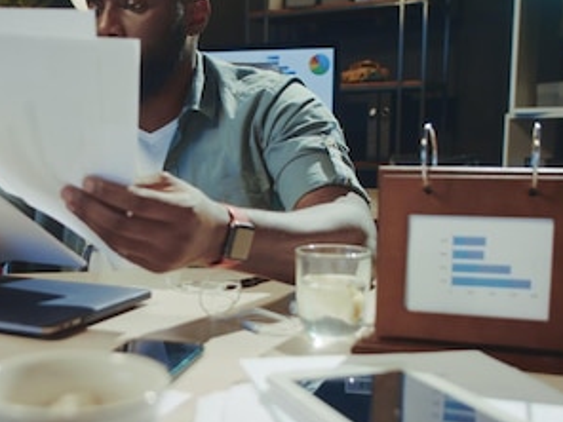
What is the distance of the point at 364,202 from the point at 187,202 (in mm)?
588

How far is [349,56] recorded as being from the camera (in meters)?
4.15

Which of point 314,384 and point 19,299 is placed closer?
point 314,384

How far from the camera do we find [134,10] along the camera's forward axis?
5.13 feet

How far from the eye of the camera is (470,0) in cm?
391

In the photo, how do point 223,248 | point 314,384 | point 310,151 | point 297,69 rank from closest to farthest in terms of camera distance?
point 314,384 → point 223,248 → point 310,151 → point 297,69

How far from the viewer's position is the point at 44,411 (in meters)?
0.34

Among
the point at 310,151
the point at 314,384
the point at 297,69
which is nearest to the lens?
the point at 314,384

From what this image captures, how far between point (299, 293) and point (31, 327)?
328 millimetres

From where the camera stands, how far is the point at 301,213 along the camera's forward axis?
1.16m

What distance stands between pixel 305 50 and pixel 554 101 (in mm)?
1080

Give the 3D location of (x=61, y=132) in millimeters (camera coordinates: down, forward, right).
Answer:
(-85, 740, -234)

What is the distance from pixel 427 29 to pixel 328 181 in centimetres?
243

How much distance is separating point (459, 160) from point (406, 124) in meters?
0.51

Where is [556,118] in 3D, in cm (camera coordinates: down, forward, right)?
(-40, 340, 120)

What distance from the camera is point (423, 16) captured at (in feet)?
12.0

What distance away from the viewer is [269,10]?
153 inches

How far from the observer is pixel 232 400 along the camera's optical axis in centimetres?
63

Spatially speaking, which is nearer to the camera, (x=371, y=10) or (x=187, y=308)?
(x=187, y=308)

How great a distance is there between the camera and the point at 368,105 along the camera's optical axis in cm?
392

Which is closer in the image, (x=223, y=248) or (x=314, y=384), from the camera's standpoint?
(x=314, y=384)

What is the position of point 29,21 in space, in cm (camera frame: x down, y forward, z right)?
(-19, 70, -25)

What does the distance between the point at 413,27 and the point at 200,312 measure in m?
3.27
